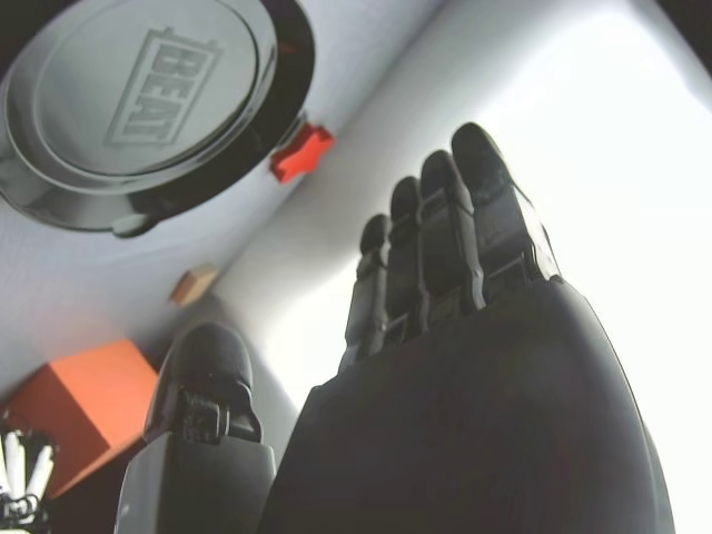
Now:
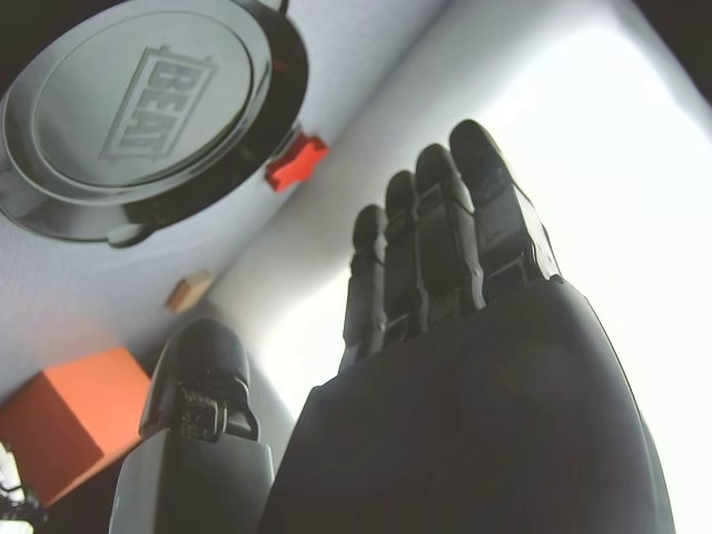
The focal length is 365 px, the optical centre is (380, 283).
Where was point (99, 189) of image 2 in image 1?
[104, 178]
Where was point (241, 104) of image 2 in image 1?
[247, 90]
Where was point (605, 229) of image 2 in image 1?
[615, 220]
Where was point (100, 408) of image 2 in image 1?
[106, 401]
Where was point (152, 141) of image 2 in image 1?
[157, 129]
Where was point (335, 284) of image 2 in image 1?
[340, 277]
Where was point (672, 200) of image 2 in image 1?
[684, 190]
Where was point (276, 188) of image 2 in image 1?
[281, 179]
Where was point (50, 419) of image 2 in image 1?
[57, 412]
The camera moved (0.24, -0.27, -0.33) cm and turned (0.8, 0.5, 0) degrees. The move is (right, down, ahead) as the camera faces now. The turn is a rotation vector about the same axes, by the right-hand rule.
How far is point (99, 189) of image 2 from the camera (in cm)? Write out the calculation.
Match in image 1: (104, 178)
Lens distortion: small
Corrected for the turn = (104, 178) rotated by (-0.8, -0.5, 0) degrees = (100, 183)
Disparity in y = 183 - 189 = -6 px, too small to triangulate
Depth ~ 18.6 cm
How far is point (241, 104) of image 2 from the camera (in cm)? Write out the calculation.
Match in image 1: (247, 90)
Lens distortion: small
Corrected for the turn = (247, 90) rotated by (-0.8, -0.5, 0) degrees = (244, 96)
Disparity in y = 96 - 104 = -8 px, too small to triangulate
Depth ~ 20.9 cm
